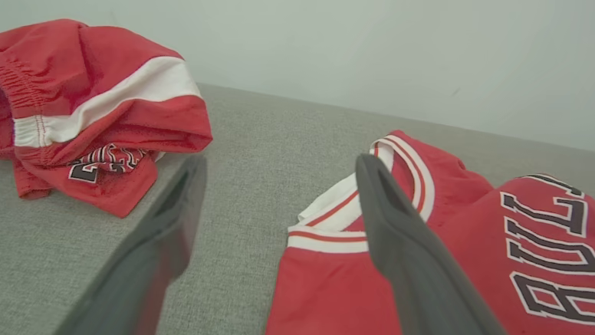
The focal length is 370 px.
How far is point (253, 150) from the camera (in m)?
0.337
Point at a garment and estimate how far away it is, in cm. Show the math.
Location: (70, 100)
Opposite edges: (60, 190), (92, 27)
Apparent size = √((92 - 60)² + (190 - 27)²) = 166 px
True size ≈ 11.6 cm
Distance = focal length × true size / apparent size = 370 × 11.6 / 166 = 25.9 cm
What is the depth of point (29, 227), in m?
0.236
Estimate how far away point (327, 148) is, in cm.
35.7
